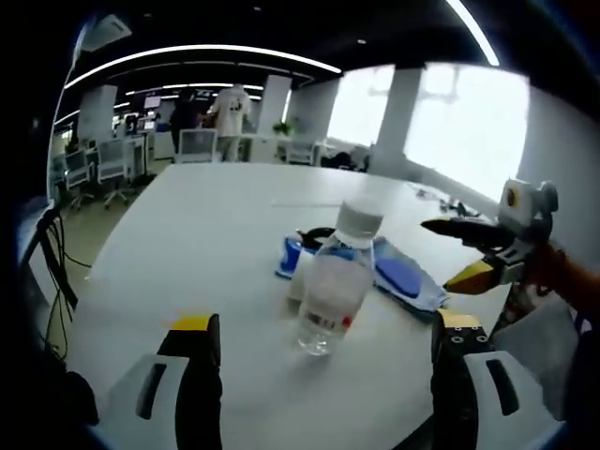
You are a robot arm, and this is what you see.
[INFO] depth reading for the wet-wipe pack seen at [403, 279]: 13.5 inches
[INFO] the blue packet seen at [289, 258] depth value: 12.9 inches
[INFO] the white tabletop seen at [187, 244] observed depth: 12.6 inches
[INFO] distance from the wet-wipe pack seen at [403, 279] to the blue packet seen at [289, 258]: 8.4 inches
